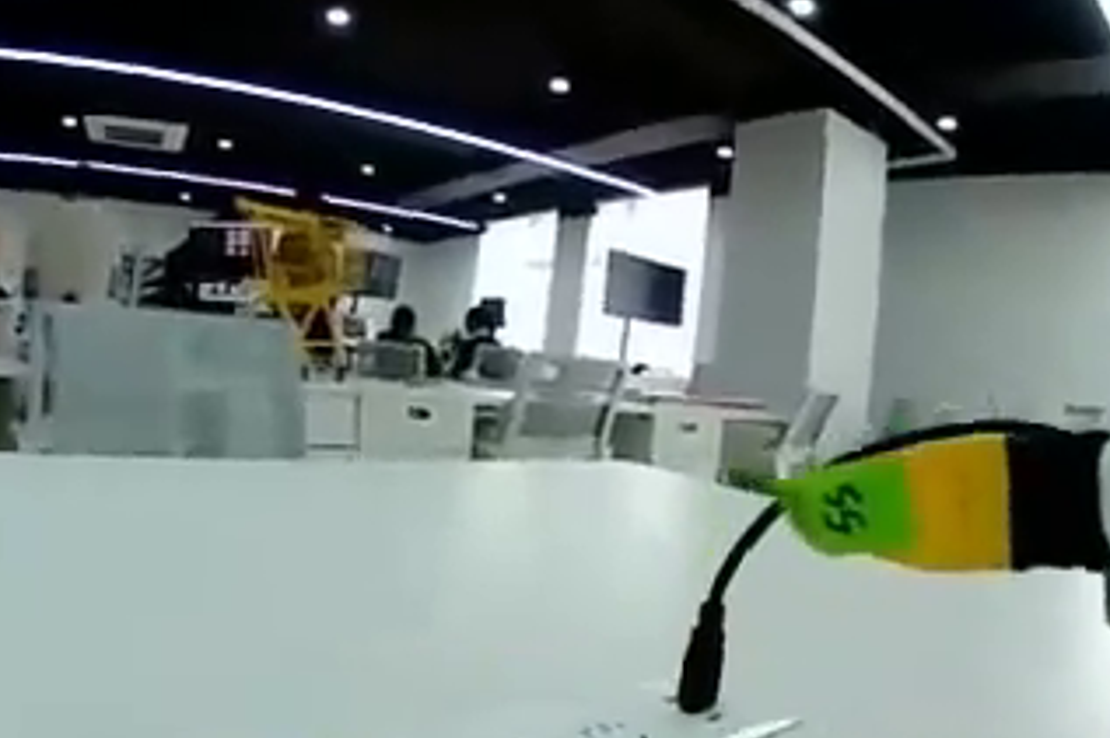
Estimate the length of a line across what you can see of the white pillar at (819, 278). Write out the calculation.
Actual span ≈ 93.1 cm
Edge pixels: (723, 272), (877, 282)
Span in the image = √((877 − 723)² + (282 − 272)²) = 154 px
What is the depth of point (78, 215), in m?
2.150
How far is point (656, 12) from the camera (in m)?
3.492
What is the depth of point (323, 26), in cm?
367.6
